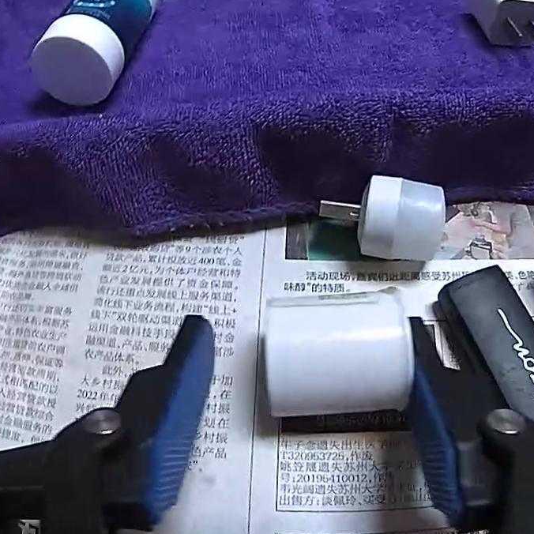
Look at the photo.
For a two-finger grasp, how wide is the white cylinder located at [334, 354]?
around 1.2 inches
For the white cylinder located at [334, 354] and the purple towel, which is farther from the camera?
the purple towel
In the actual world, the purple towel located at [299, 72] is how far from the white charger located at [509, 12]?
around 3.8 inches
